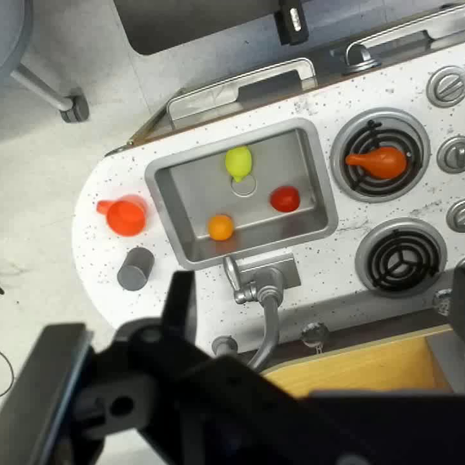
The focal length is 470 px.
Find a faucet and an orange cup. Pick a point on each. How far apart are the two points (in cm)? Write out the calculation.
Faucet: at (262, 291), depth ≈ 66.7 cm
Orange cup: at (124, 210), depth ≈ 65.2 cm
Difference across the image ≈ 22.1 cm
Depth difference = 66.7 - 65.2 = 1.5 cm
Straight-line distance = √(difference across the image² + depth difference²) = √(22.1² + 1.5²) = 22.2 cm
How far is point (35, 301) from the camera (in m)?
1.459
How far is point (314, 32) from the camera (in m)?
1.109
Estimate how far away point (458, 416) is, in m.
0.090
